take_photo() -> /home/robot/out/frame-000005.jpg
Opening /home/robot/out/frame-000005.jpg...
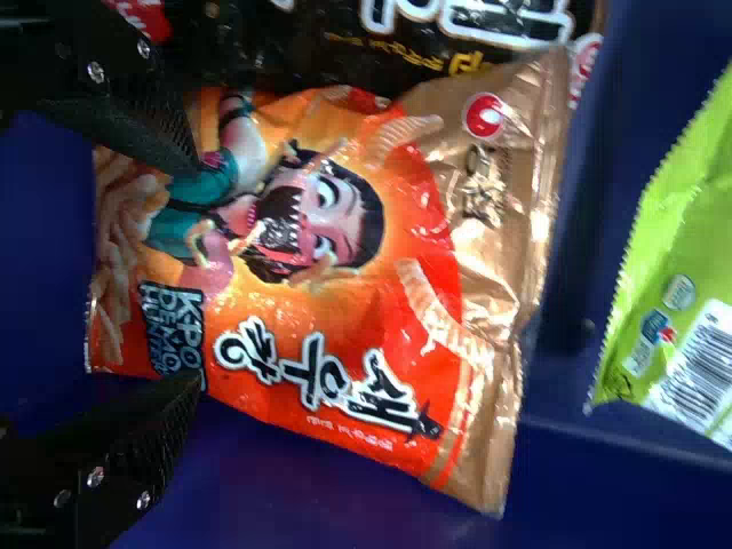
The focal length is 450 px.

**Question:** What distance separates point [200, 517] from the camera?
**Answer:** 170 millimetres

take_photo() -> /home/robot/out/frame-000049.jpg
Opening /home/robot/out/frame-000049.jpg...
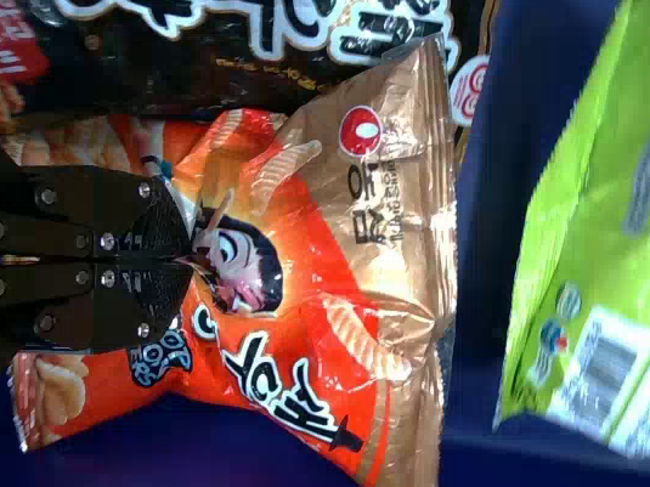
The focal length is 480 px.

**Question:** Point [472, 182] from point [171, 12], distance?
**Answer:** 135 millimetres

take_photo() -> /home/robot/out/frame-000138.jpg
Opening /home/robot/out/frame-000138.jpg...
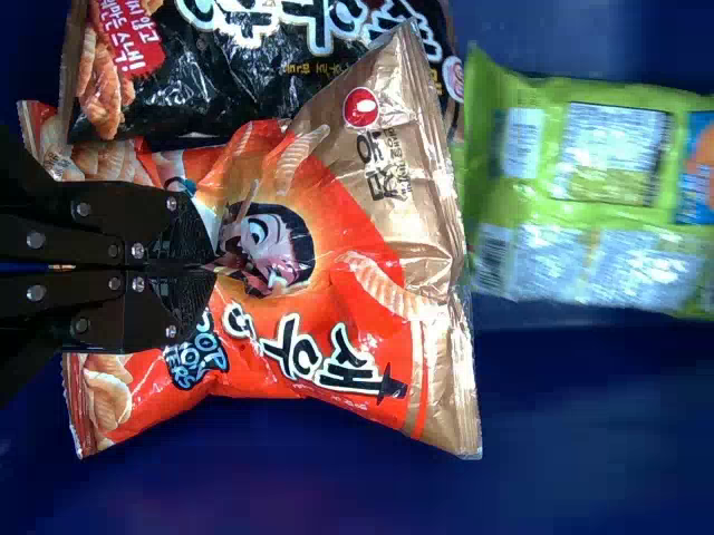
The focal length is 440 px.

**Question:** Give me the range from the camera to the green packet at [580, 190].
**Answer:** 266 millimetres

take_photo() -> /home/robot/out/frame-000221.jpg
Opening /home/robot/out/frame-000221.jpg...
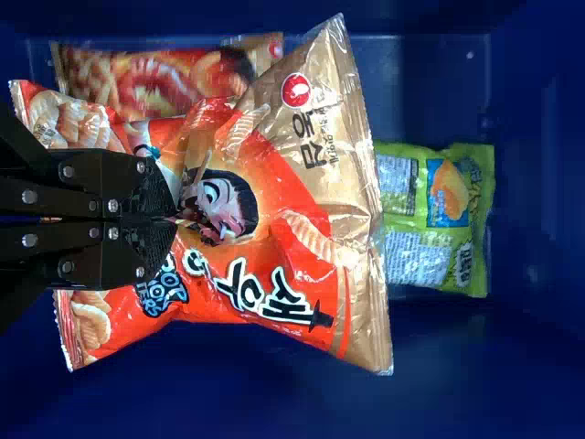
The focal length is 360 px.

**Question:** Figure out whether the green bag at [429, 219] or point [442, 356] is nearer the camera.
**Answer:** point [442, 356]

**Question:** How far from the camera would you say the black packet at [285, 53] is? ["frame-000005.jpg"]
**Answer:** 170 millimetres

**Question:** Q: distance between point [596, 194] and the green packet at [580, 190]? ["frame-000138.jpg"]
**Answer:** 11 millimetres

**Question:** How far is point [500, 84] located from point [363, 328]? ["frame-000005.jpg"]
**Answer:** 101 millimetres

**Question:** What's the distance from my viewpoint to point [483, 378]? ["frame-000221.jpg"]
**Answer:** 266 millimetres

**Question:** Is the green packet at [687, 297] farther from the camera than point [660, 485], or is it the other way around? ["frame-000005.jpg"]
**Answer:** point [660, 485]

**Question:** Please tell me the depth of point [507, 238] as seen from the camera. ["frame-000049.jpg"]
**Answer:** 213 millimetres

